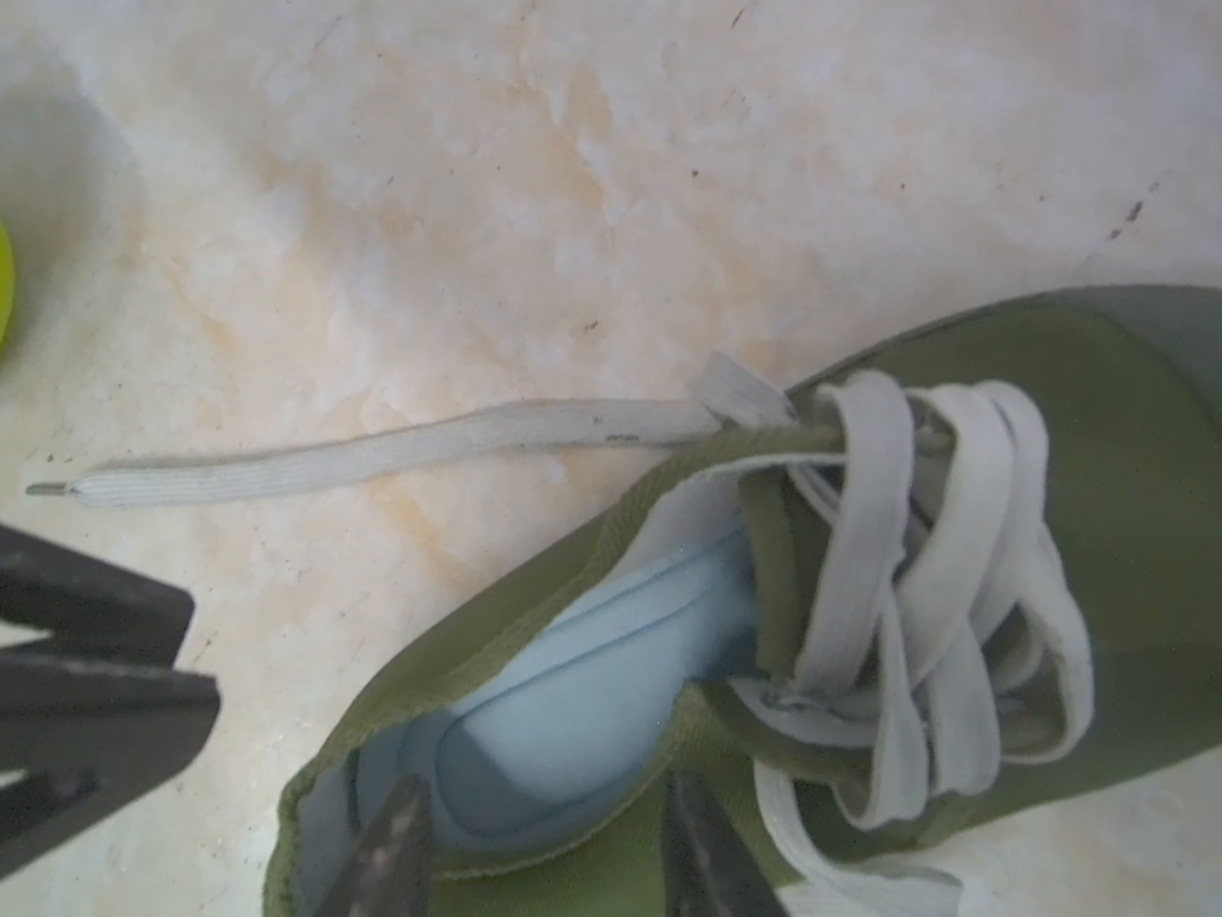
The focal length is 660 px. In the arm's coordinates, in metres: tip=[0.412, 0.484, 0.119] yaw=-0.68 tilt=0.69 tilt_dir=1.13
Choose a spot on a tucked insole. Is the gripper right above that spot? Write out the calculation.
Tucked insole: pixel (530, 758)
Spot straight below the gripper: (614, 672)
Offset right in the picture ≈ -0.023 m
Offset up in the picture ≈ -0.021 m
Picture right, in the arm's axes = (cos(yaw), sin(yaw)) = (cos(-0.68), sin(-0.68)) = (0.778, -0.629)
Picture up, in the arm's axes = (-sin(yaw), cos(yaw)) = (0.629, 0.778)
Move = offset right × picture right + offset up × picture up = -0.023 × (0.778, -0.629) + (-0.021) × (0.629, 0.778) = (-0.031, -0.002) m
Target = tip + move = (0.412, 0.484) + (-0.031, -0.002) = (0.381, 0.482) m
Length of the move = √((-0.031)² + (-0.002)²) = 0.031 m
Lined up (within 0.02 m)? 0.031 ≥ 0.02, so no
